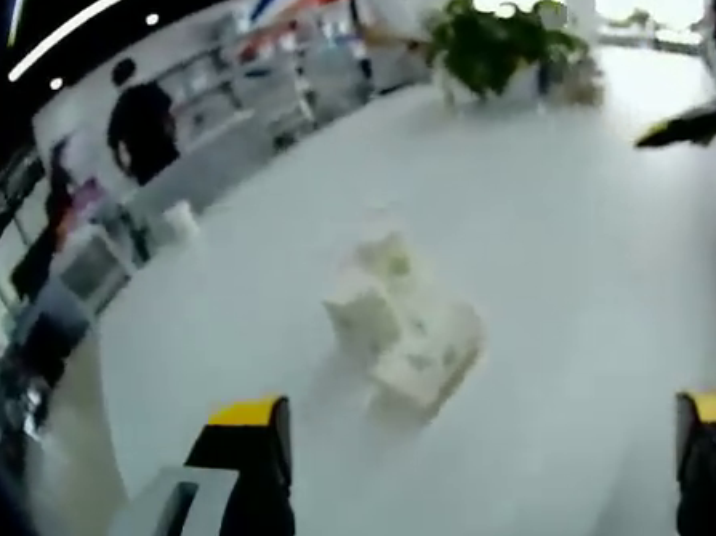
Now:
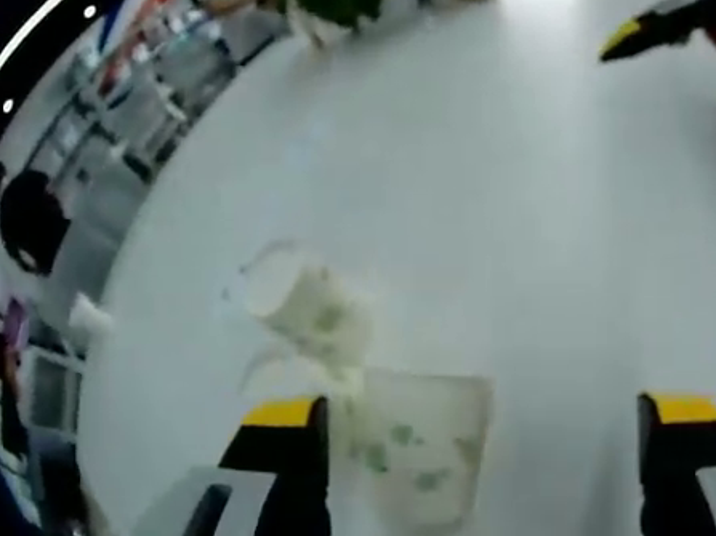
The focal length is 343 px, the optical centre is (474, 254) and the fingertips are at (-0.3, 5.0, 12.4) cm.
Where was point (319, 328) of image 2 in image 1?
[391, 271]
